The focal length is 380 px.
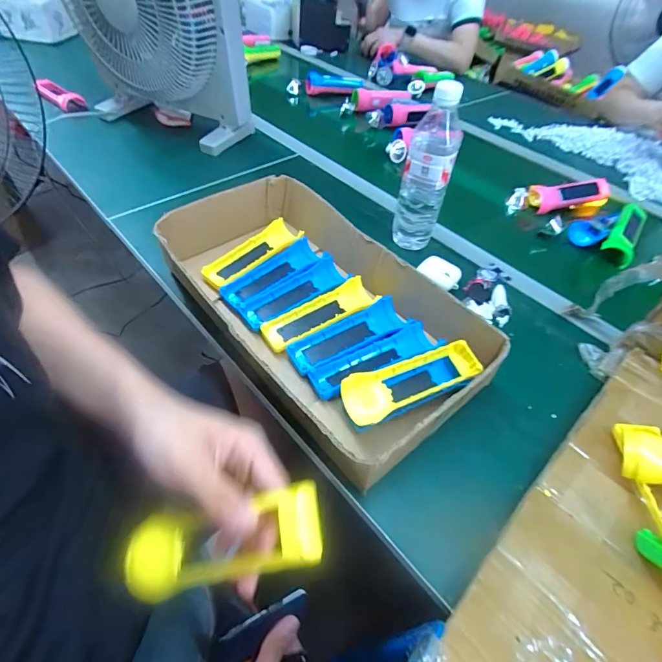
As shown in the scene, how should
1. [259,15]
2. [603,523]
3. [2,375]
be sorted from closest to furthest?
[2,375] < [603,523] < [259,15]

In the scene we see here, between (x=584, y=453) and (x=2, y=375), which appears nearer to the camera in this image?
(x=2, y=375)

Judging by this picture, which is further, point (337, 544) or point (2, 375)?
point (337, 544)

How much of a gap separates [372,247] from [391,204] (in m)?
0.241

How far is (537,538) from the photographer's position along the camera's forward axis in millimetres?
326

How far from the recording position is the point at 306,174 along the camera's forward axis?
0.801 metres

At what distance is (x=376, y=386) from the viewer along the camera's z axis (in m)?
0.393

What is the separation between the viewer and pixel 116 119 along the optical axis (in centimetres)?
87.0

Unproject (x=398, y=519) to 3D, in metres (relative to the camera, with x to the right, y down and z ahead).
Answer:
(0.063, 0.175, 0.354)

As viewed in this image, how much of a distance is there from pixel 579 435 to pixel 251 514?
1.137ft

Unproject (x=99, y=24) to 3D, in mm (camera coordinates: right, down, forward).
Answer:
(-431, -570, 708)

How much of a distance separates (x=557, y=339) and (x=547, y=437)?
16.0cm

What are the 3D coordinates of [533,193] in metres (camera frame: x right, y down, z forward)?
(0.405, -0.276, 0.765)

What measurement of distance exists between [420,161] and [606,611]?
0.508 metres

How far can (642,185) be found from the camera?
86.6 centimetres

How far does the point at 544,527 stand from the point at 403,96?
3.826 feet

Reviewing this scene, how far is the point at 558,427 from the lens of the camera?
1.407 ft

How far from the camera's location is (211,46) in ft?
2.213

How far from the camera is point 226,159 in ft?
2.662

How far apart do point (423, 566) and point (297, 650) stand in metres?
0.171

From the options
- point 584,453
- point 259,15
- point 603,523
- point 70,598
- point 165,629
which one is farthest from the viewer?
point 259,15

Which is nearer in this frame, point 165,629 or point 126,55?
point 165,629

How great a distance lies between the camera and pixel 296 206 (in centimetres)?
58.6
